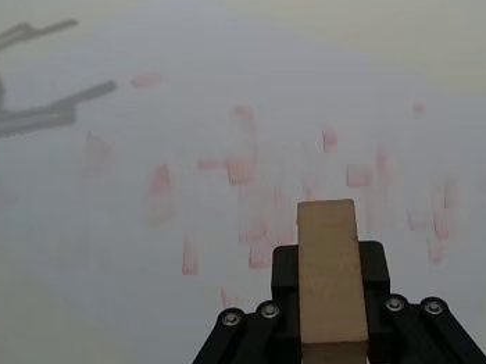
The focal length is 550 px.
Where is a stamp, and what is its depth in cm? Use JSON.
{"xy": [329, 284], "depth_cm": 14.7}
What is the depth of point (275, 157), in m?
0.293
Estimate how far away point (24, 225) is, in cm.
27.4
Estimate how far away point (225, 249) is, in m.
0.259
